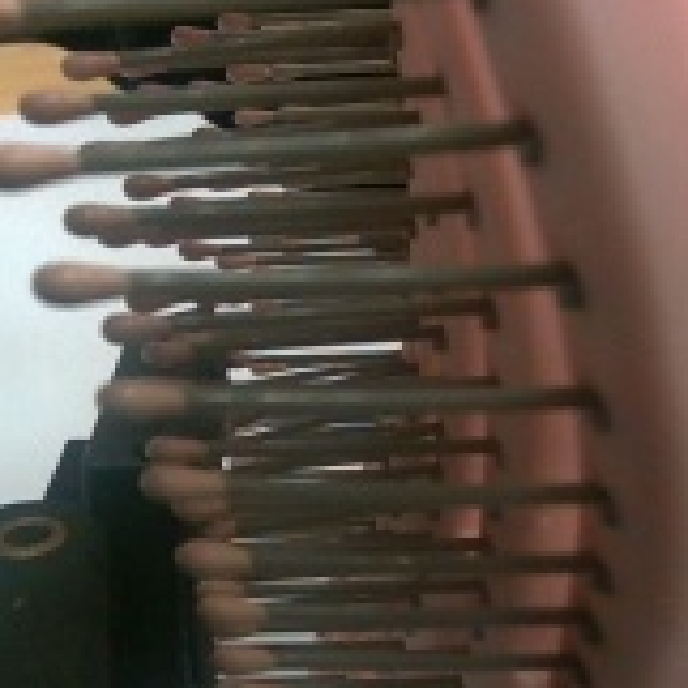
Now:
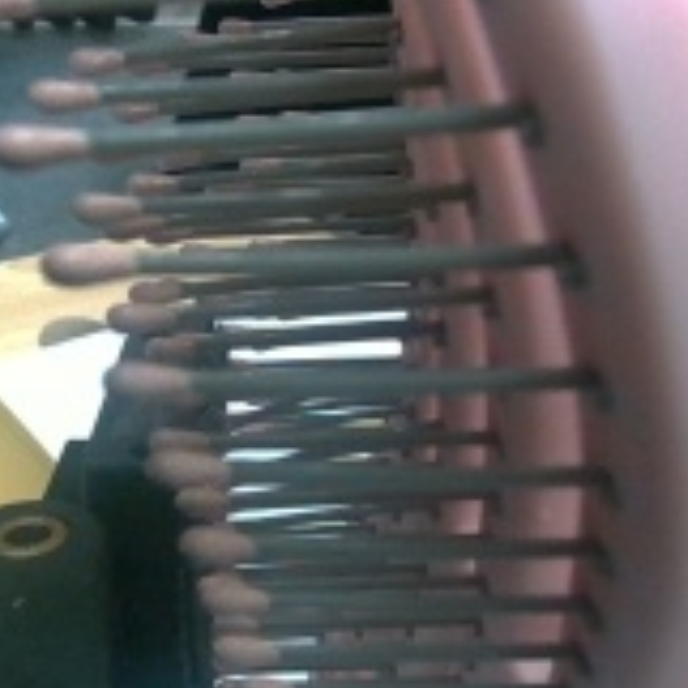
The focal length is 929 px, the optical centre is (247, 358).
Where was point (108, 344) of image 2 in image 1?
out of view
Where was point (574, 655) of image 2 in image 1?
on the gripper
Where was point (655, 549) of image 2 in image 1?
on the gripper
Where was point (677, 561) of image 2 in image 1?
on the gripper
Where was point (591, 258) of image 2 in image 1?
on the gripper
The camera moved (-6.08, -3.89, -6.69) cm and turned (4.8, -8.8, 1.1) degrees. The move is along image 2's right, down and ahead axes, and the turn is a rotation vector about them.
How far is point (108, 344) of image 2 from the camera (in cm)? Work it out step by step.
In image 1: out of view, so can't triangulate
Estimated depth ~ 48.3 cm
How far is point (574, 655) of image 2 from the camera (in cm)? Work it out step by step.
In image 1: it moves with the camera, so can't triangulate
Estimated depth ~ 6.3 cm
